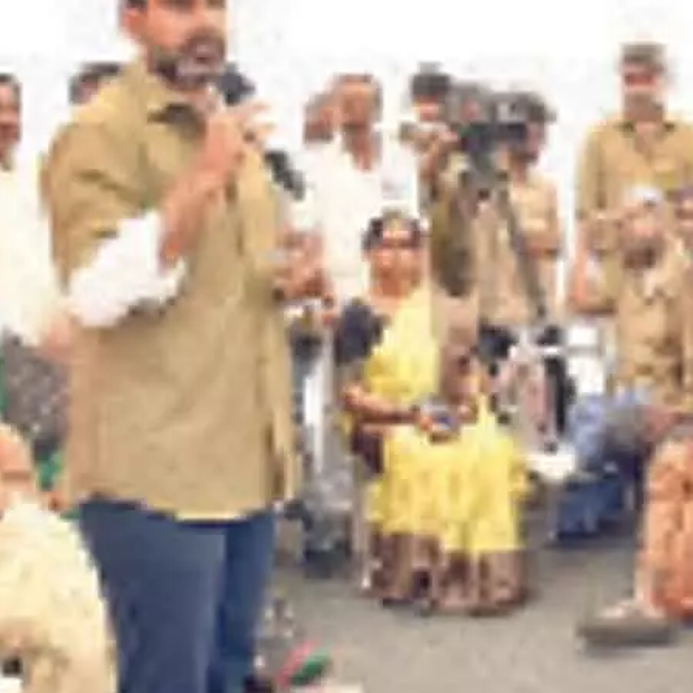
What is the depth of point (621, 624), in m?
5.574
